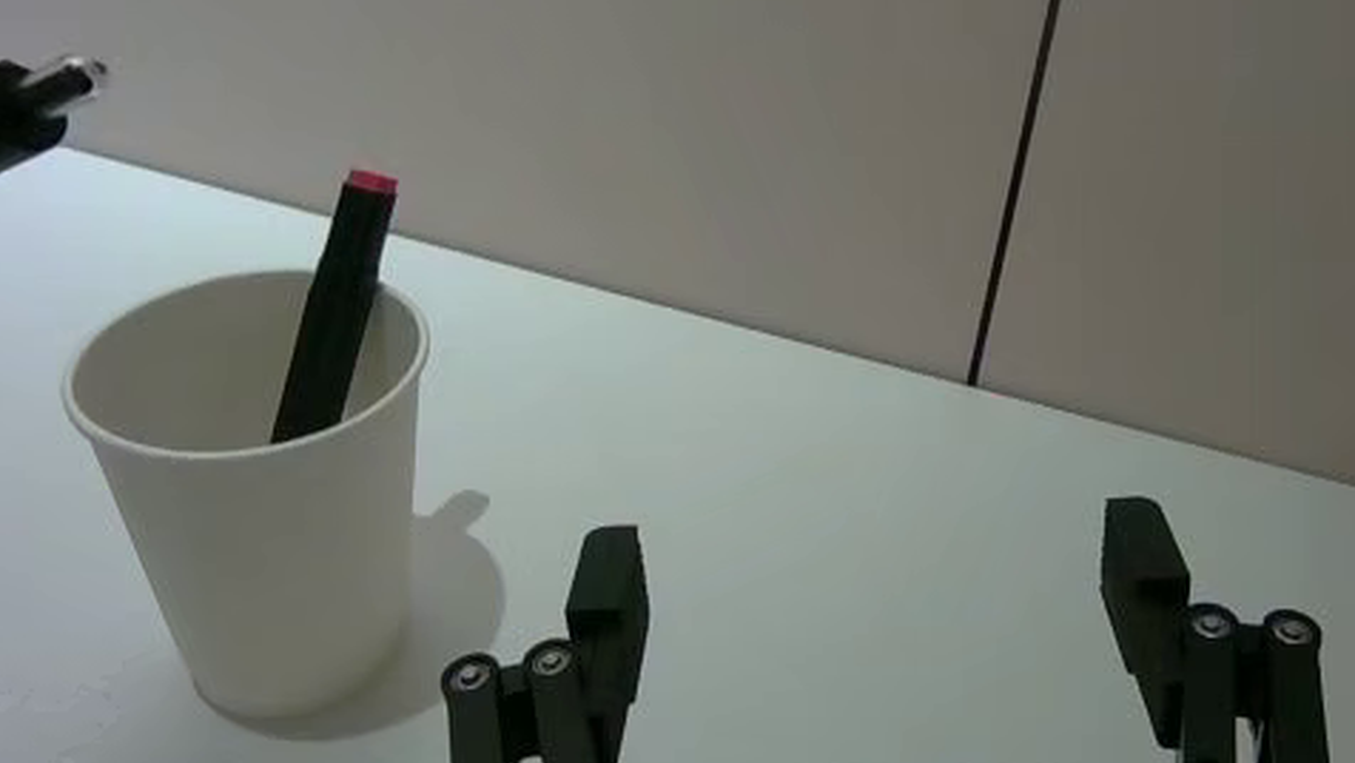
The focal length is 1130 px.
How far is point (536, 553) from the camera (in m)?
0.408
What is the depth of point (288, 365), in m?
0.334
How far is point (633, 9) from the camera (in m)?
0.488
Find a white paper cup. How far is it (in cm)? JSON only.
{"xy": [274, 545], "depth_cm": 29.3}
